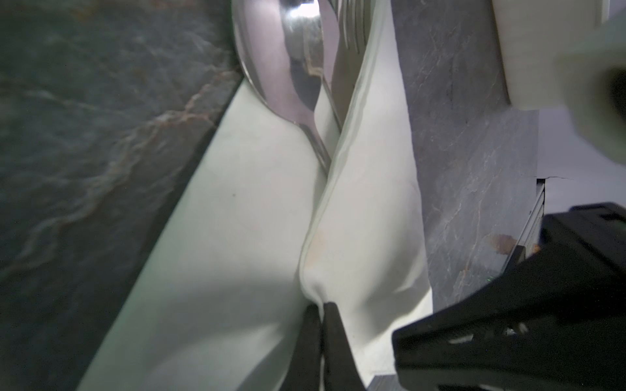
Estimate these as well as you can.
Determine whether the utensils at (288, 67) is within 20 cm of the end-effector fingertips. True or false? True.
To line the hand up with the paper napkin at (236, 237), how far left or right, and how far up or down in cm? Left by 2.6 cm and up by 4.3 cm.
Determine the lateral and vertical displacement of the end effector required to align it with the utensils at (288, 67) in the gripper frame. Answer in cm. Left by 0.9 cm and up by 9.0 cm.
